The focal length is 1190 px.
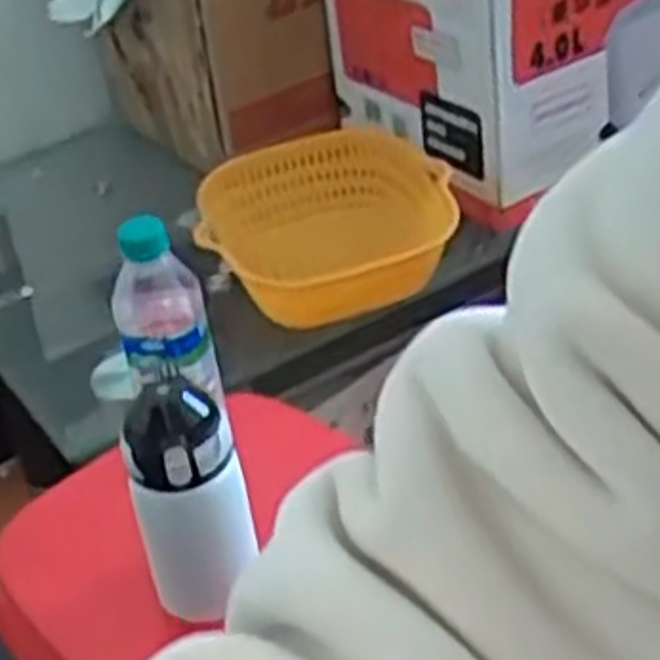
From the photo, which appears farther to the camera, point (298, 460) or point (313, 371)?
point (313, 371)

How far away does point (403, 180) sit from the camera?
1.21 metres

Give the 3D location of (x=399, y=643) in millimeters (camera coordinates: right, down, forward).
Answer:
(14, 65, 247)

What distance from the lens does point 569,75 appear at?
1.15 m

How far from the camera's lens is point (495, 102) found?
1.11 m

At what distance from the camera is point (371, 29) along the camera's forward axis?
1234mm

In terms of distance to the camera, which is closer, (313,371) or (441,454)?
(441,454)

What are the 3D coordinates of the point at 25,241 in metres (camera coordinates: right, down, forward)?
(-0.369, -0.108, 1.426)

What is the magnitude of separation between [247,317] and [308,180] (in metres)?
0.15

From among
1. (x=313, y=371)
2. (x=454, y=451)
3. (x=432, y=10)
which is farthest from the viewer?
(x=313, y=371)

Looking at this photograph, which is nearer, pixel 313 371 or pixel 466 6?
pixel 466 6

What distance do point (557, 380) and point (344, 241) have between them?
37.85 inches

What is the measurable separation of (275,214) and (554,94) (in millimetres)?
288

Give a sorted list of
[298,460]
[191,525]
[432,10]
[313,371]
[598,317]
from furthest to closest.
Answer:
[313,371]
[432,10]
[298,460]
[191,525]
[598,317]

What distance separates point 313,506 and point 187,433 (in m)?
0.44

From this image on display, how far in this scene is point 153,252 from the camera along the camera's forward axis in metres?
0.80

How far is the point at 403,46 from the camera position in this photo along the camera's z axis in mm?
1199

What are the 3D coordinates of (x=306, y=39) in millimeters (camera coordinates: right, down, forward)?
(-27, -320, 1316)

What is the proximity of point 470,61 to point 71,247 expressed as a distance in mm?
593

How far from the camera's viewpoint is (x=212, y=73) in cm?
125.5

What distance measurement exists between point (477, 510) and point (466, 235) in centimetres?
92.0

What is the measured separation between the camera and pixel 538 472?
250 millimetres

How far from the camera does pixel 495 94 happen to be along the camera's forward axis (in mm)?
1107
